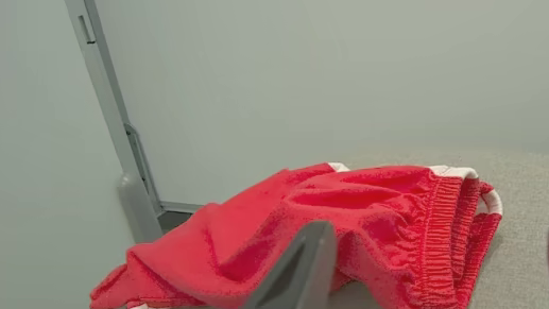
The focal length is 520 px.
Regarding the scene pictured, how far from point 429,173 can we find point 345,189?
0.055m

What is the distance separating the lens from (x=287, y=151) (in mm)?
944

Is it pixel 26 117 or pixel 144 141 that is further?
pixel 144 141

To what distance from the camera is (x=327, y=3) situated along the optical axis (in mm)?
806

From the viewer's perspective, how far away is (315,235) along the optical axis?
10.0cm

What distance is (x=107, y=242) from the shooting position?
796 millimetres

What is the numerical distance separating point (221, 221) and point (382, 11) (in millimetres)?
533

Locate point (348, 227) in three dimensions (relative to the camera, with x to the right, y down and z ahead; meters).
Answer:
(0.035, 0.035, 0.248)

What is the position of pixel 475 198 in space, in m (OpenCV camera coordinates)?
(0.120, 0.025, 0.298)

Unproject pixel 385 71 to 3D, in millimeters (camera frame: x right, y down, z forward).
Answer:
(170, -130, 803)

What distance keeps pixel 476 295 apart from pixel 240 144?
28.82 inches

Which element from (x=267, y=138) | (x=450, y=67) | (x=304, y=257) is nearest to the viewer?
(x=304, y=257)

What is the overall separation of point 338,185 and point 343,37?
0.556 meters

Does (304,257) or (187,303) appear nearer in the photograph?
(304,257)

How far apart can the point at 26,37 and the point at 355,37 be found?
1.352 ft

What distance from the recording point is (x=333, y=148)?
2.937 ft

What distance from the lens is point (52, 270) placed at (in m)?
0.728

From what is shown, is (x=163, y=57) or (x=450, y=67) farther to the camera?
(x=163, y=57)

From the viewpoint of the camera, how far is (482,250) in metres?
0.301

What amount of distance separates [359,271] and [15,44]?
1.822 ft

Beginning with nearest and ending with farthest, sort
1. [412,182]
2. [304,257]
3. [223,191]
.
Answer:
[304,257] < [412,182] < [223,191]

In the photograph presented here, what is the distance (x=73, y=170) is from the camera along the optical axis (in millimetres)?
749

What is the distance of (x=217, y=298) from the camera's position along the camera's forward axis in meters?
0.294
